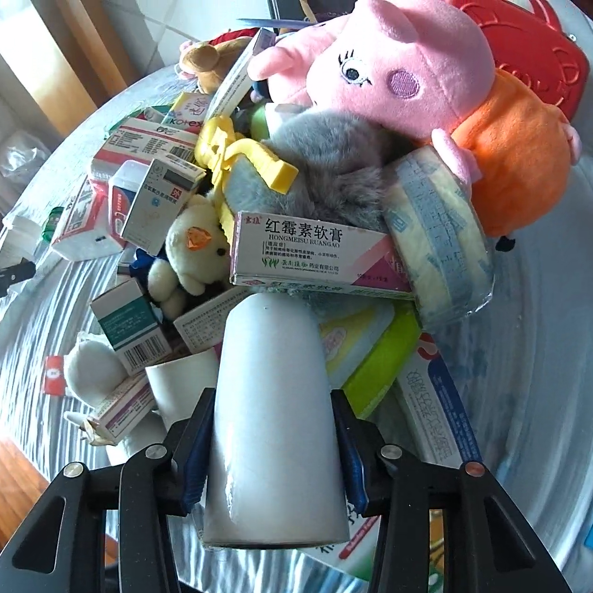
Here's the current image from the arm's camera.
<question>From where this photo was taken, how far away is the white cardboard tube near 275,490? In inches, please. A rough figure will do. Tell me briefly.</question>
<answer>Around 3 inches.</answer>
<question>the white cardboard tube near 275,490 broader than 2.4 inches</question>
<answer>No</answer>
